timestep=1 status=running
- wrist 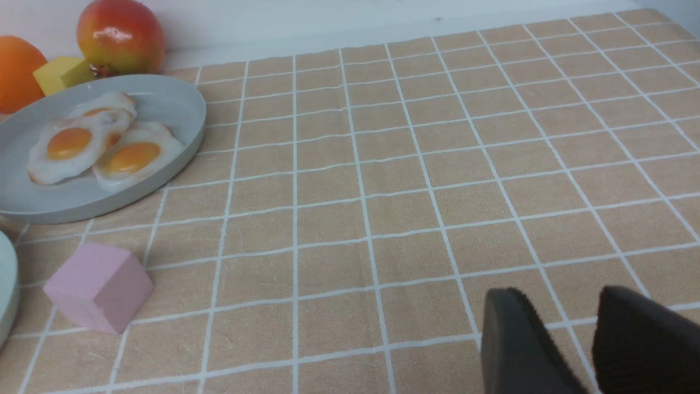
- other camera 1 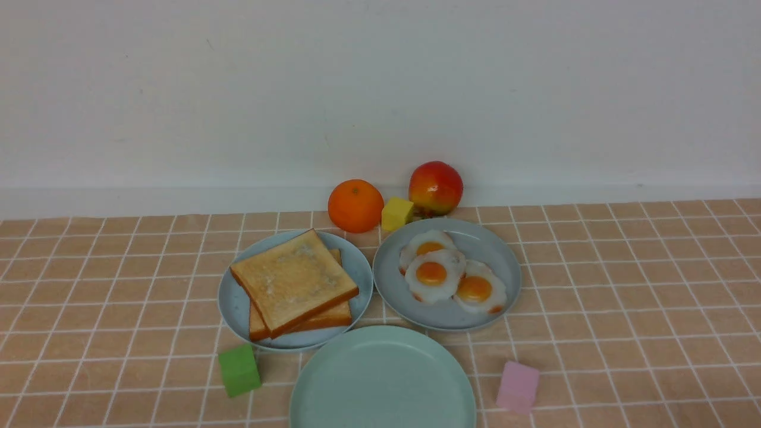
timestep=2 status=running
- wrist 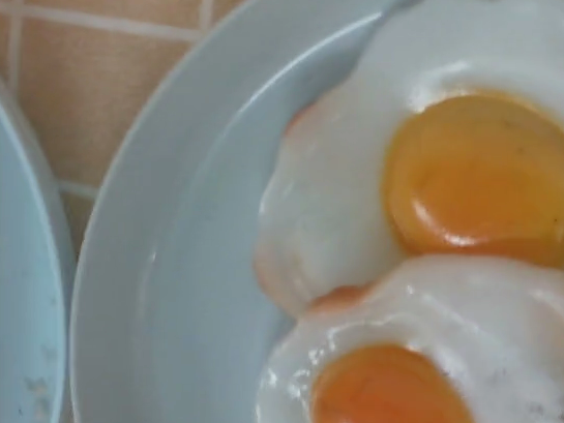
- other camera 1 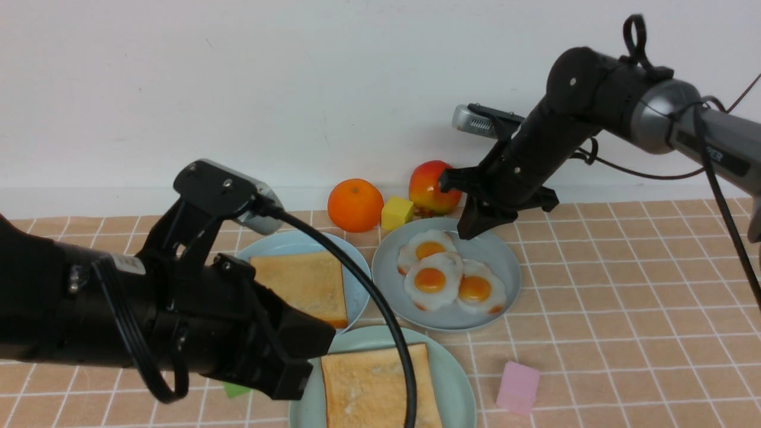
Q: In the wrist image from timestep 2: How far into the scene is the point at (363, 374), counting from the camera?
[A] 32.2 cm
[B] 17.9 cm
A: [B]
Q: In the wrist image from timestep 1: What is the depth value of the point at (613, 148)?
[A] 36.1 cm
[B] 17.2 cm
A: [A]
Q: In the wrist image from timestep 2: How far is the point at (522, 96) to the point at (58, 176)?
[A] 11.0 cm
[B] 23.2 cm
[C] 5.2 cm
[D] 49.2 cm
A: [A]
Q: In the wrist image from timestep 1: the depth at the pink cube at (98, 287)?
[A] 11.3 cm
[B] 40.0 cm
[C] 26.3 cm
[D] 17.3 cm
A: [C]
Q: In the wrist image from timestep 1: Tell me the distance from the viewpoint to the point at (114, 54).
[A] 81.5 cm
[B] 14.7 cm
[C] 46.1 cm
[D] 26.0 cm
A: [C]
